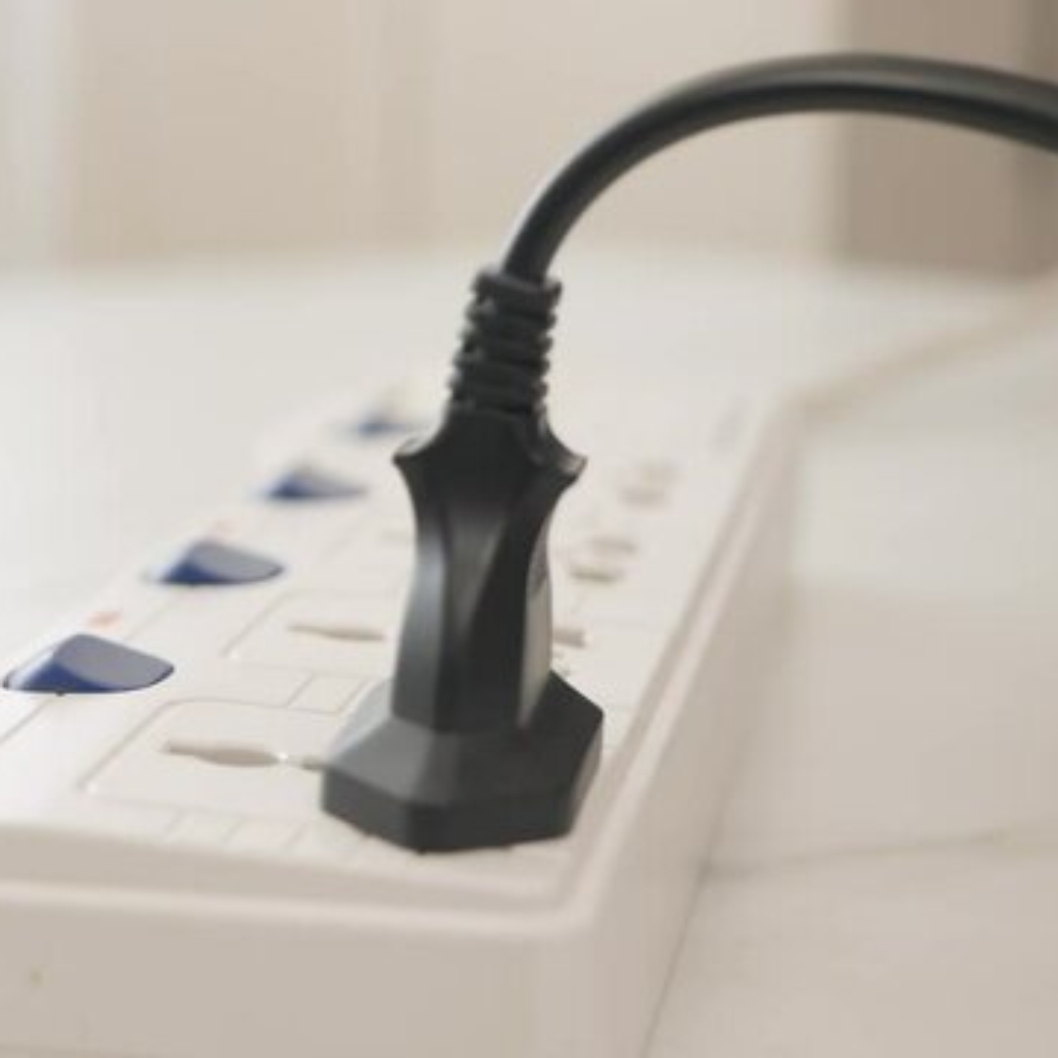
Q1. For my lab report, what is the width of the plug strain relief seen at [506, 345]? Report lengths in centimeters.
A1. 1.1 centimeters

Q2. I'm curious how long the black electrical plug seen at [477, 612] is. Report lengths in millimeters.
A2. 71 millimeters

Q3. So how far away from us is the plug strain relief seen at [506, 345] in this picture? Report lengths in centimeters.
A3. 51.0 centimeters

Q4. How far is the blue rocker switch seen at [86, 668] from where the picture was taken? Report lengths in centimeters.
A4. 56.4 centimeters

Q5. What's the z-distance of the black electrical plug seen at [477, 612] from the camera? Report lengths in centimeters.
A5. 51.1 centimeters

